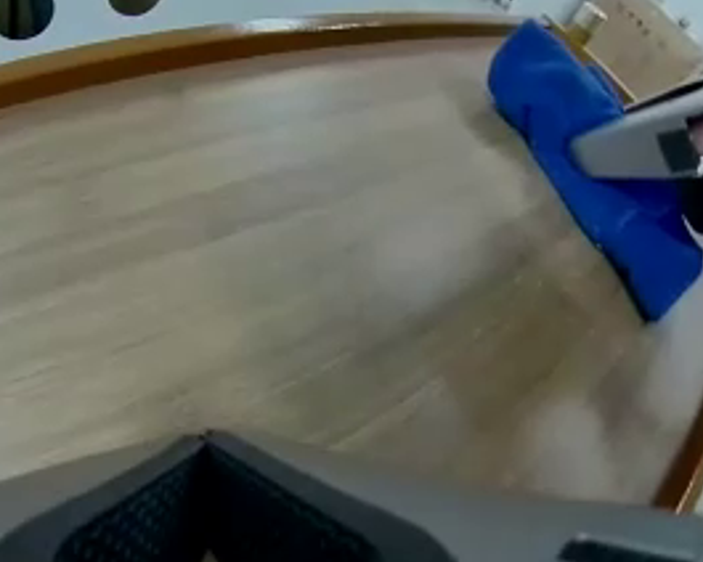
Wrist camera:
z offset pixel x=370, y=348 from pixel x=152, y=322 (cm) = 3.0
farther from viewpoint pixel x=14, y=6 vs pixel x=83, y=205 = pixel x=14, y=6
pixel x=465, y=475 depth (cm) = 14.1
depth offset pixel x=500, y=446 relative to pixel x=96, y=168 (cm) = 3.4
